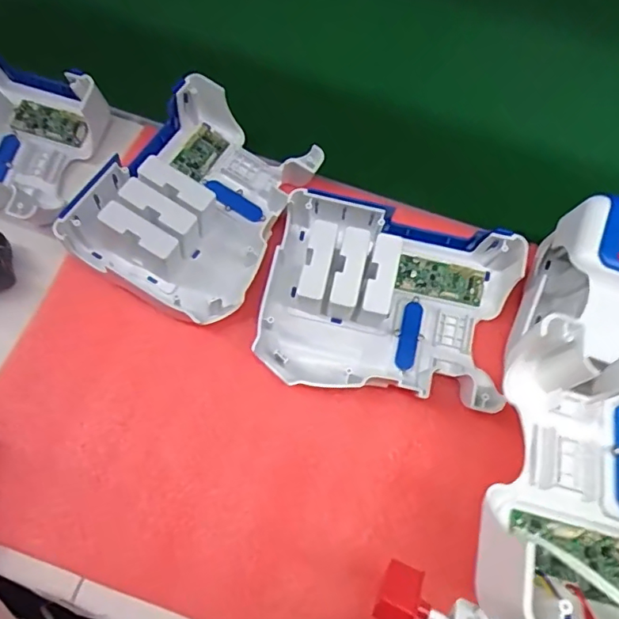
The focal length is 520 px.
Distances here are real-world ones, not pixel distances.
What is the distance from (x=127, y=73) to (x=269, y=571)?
815 mm

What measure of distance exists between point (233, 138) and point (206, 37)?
1.207ft

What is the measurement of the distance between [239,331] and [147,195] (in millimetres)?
125

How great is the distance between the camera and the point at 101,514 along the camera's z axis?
36.5 cm

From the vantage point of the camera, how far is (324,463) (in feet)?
1.236

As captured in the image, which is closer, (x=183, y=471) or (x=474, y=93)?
(x=183, y=471)

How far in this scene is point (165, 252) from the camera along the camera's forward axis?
14.66 inches

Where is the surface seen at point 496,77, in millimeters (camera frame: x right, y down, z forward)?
(245, -304, 679)

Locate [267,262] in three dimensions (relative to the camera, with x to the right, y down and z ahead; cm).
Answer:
(-3.2, -3.6, 39.8)

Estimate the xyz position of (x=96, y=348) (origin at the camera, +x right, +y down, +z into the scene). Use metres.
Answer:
(-0.168, 0.031, 0.411)

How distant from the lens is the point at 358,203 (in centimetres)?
39.6

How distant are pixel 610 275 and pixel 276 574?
11.75 inches

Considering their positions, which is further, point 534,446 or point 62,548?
point 62,548

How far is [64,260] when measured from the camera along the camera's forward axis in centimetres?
43.0

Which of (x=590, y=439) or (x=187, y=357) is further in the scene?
(x=187, y=357)

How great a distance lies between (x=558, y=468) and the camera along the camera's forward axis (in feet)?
0.817

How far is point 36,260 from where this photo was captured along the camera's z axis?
439 mm

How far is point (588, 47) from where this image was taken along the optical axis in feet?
2.272

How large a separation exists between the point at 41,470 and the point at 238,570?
160mm

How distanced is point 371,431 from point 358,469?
0.098 ft

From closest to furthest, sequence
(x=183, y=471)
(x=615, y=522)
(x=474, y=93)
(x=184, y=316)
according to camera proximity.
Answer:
(x=615, y=522), (x=183, y=471), (x=184, y=316), (x=474, y=93)

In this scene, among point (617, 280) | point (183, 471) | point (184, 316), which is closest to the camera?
point (617, 280)

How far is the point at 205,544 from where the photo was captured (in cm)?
35.9
